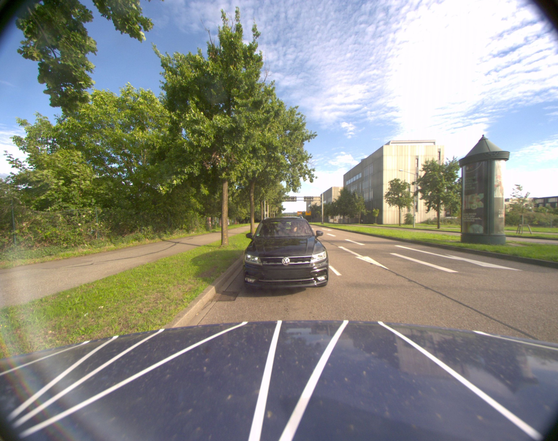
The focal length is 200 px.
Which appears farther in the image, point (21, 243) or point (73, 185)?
point (73, 185)

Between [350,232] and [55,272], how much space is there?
20.9 m

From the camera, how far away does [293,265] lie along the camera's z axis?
3.66m

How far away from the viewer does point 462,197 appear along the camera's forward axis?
10347 millimetres

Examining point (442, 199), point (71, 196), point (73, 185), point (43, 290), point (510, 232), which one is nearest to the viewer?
point (43, 290)

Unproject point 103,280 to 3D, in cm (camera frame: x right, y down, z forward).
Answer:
(-465, 152, 516)

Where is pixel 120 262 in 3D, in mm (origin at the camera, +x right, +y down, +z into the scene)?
(-5854, 1464, 7163)

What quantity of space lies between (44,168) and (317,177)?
52.6 feet

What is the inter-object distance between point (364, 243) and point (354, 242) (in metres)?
0.82

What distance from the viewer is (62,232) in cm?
799

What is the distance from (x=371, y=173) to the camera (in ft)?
219

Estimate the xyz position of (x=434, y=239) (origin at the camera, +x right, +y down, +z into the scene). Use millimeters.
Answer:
(9330, 1046, 11870)

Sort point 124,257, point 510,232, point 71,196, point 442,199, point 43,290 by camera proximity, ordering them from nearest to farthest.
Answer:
1. point 43,290
2. point 124,257
3. point 71,196
4. point 510,232
5. point 442,199

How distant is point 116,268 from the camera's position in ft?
21.0

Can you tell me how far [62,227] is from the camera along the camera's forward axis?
8181mm

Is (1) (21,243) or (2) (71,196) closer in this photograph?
(1) (21,243)

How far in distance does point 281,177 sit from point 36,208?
16447 millimetres

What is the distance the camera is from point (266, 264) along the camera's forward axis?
3698 millimetres

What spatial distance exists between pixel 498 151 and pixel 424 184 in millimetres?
23648

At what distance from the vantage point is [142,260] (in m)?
7.65

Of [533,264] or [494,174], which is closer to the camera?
[533,264]

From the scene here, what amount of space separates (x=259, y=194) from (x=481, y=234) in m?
19.3

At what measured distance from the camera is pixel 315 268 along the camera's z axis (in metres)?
3.96
